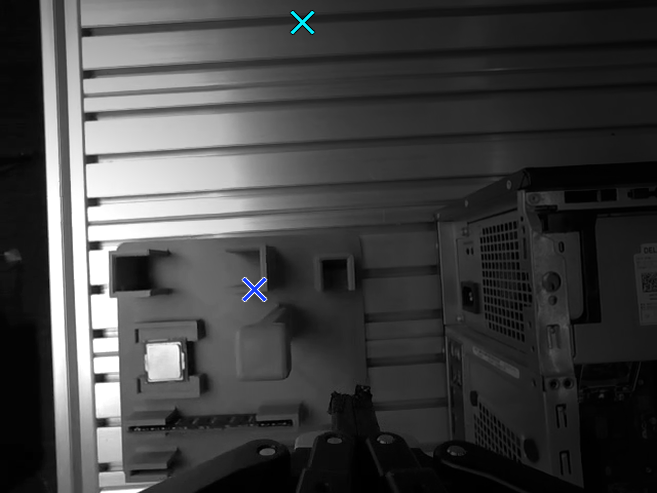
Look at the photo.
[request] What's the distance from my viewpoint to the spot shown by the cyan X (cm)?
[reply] 37.8
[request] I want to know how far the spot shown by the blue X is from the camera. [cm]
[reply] 32.3
